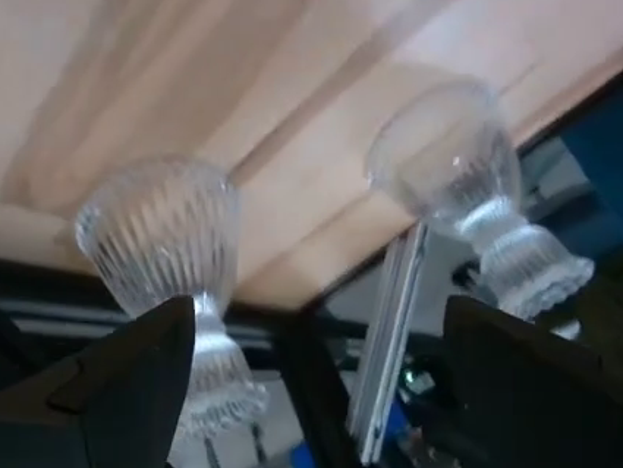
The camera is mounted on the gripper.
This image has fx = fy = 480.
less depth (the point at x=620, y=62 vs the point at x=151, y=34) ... The point at x=151, y=34.
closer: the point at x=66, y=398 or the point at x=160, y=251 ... The point at x=66, y=398.
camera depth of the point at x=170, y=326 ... 0.087 m.
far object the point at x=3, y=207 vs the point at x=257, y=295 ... The point at x=257, y=295.
